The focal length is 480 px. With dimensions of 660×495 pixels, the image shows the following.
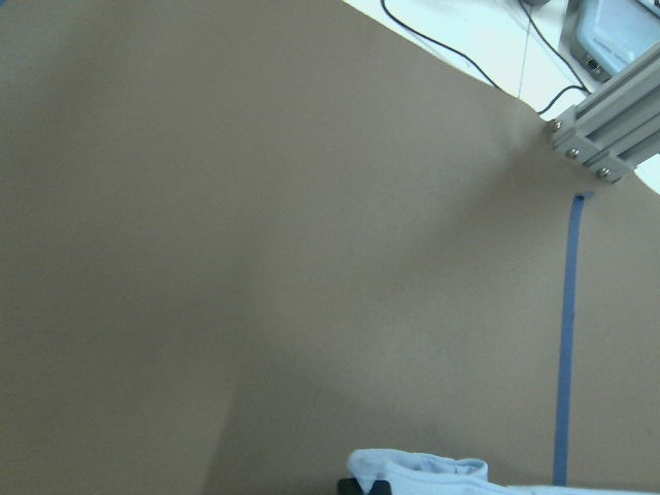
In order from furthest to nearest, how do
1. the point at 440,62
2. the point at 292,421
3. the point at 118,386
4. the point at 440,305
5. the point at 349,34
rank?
the point at 440,62, the point at 349,34, the point at 440,305, the point at 292,421, the point at 118,386

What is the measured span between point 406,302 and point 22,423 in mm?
196

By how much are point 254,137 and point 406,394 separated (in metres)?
0.172

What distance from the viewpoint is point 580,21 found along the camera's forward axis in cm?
66.7

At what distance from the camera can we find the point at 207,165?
0.881 ft

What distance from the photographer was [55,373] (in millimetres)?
203

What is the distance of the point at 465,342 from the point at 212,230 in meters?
0.161

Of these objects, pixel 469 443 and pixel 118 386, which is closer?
pixel 118 386

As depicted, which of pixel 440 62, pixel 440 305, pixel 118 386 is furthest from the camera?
pixel 440 62

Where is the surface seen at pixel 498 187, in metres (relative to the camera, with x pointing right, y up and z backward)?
(0.123, 0.046, -0.351)

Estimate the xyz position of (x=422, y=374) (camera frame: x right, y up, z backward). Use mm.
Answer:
(51, -70, -268)

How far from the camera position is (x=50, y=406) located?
19.8 cm

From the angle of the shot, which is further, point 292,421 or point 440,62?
point 440,62

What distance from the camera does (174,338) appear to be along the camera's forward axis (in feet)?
0.744

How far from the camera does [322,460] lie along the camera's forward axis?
230mm

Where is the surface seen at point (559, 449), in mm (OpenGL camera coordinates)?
(136, -118, -284)

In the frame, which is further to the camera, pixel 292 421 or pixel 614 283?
pixel 614 283

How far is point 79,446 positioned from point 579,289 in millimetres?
320

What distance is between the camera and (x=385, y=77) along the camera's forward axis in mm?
350

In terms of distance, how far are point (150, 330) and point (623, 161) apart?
14.35 inches

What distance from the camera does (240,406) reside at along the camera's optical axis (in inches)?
8.90

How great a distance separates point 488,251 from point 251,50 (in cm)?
20.6

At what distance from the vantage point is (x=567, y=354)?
0.315 m
